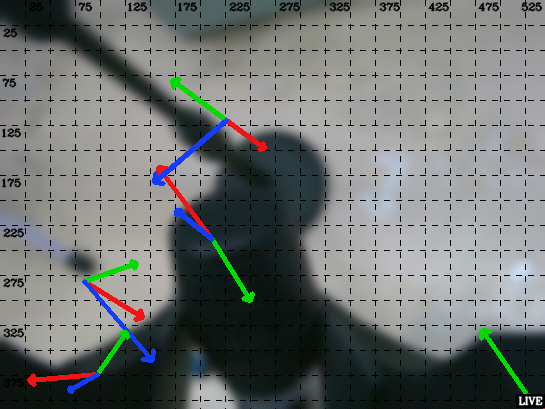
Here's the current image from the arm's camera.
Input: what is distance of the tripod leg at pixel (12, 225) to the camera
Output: Around 0.359 metres.
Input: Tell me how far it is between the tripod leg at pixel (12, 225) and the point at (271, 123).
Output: Around 0.280 metres.
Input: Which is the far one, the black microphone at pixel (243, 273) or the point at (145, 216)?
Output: The point at (145, 216).
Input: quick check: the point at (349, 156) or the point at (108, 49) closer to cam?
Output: The point at (108, 49).
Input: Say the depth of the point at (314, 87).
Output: Around 0.364 metres.
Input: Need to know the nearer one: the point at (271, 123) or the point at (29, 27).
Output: The point at (29, 27).
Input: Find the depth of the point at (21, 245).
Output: Around 0.448 metres.
